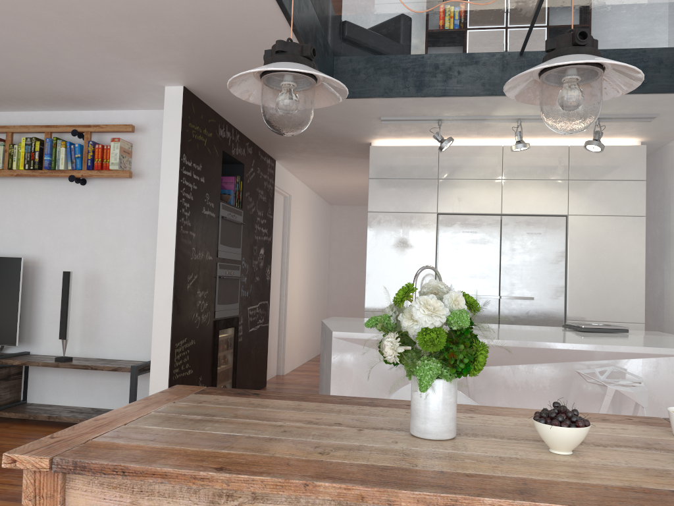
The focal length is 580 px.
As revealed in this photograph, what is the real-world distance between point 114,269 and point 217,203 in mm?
979

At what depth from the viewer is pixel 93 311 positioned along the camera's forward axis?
4720 mm

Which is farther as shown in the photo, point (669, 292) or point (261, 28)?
point (669, 292)

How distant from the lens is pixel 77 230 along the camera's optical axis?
4783mm

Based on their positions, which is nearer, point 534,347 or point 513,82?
point 513,82

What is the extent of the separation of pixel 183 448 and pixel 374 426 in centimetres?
57

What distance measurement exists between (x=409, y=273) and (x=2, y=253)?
3.48 metres

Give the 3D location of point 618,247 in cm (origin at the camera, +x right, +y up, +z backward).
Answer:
(242, 5, -502)

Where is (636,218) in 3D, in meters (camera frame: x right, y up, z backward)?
(2.58, 0.30, -5.01)

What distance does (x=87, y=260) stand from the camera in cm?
475

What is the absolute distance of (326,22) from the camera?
3.70 metres

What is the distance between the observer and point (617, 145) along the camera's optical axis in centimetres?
507

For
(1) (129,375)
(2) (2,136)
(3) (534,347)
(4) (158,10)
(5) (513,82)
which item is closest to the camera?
(5) (513,82)

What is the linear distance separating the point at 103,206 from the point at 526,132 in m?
3.60

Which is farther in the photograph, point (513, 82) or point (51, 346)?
point (51, 346)

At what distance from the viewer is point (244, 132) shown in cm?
534

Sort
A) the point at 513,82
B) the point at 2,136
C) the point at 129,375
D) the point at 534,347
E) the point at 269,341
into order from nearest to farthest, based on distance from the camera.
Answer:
the point at 513,82 < the point at 534,347 < the point at 129,375 < the point at 2,136 < the point at 269,341

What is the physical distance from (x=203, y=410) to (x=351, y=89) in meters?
2.94

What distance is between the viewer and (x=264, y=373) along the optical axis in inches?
249

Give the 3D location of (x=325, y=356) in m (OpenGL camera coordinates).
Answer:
(-0.07, -0.66, -3.70)

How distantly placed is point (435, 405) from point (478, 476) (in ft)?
1.02

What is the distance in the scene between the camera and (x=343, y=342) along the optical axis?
3441mm

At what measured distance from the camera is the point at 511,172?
5.20 m
